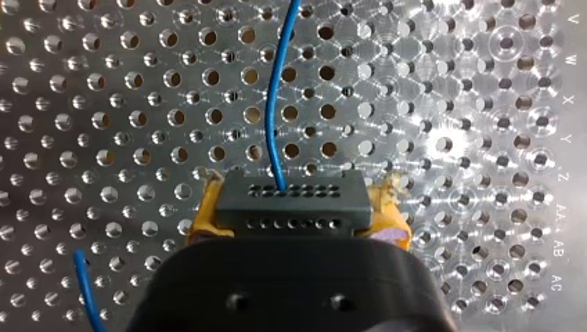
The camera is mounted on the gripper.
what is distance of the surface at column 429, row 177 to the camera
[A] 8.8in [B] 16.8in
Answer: [A] 8.8in
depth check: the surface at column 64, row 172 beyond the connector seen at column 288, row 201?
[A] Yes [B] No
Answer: [A] Yes
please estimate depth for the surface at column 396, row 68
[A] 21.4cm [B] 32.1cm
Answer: [A] 21.4cm
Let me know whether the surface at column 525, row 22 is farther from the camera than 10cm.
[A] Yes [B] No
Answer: [A] Yes
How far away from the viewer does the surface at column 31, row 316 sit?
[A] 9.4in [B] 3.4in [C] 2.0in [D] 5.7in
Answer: [A] 9.4in
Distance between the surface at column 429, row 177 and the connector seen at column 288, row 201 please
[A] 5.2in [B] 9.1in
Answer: [A] 5.2in
